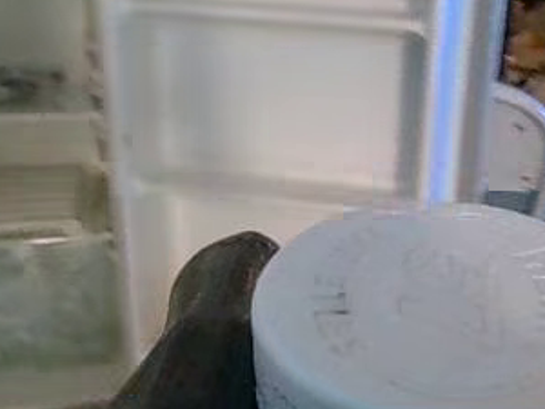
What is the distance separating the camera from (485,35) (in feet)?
2.232

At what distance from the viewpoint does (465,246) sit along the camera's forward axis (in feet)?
0.243

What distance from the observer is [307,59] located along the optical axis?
75.7cm

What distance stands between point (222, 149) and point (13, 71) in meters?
0.399

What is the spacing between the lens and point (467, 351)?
0.200 ft

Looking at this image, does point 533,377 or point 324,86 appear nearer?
point 533,377

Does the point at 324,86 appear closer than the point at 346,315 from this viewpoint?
No

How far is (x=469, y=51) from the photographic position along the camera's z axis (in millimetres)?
677

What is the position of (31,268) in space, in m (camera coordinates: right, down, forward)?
(-0.317, 0.086, 1.025)

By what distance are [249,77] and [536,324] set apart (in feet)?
2.408

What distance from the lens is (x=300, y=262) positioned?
0.241 ft

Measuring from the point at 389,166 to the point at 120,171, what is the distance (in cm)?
27.6

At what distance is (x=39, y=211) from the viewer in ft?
3.396

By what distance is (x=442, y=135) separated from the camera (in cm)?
69.8

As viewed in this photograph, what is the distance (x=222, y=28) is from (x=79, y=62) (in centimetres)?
46.2

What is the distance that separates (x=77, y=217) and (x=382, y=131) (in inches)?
18.13

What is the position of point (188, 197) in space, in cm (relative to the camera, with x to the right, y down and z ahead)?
(-8.9, -0.7, 80.5)

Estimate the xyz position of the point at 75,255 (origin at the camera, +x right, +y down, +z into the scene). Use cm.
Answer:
(-26.1, 6.9, 102.3)

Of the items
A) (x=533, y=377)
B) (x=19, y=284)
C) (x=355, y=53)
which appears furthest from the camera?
(x=19, y=284)

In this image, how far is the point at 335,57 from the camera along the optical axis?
2.452 feet

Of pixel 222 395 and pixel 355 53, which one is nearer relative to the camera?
pixel 222 395

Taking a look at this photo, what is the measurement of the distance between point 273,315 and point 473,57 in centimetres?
65.9

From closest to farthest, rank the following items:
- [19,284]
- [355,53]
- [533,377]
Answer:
[533,377] < [355,53] < [19,284]
